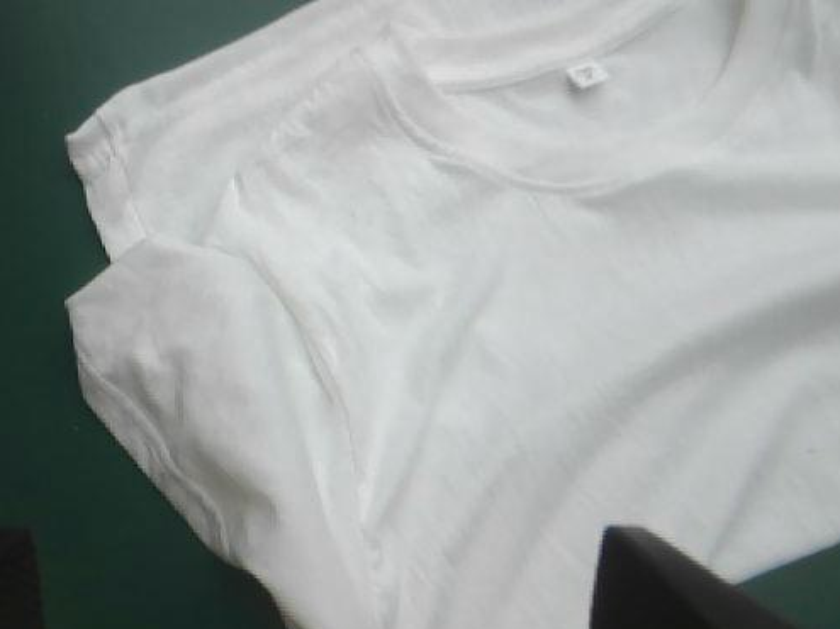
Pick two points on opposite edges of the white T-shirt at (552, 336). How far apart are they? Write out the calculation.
Real span: about 24.9 cm
Opposite edges: (381, 38), (668, 538)
Apparent span = sqrt((668 - 381)^2 + (538 - 38)^2) = 577 px
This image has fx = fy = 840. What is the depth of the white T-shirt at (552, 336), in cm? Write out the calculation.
Depth = focal length * real span / apparent span = 840 * 24.9 / 577 = 36.2 cm
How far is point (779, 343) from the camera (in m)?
0.357
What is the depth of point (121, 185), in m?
0.367
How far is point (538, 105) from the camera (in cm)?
38.0
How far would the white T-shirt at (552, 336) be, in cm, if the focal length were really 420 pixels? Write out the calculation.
Depth = focal length * real span / apparent span = 420 * 24.9 / 577 = 18.1 cm
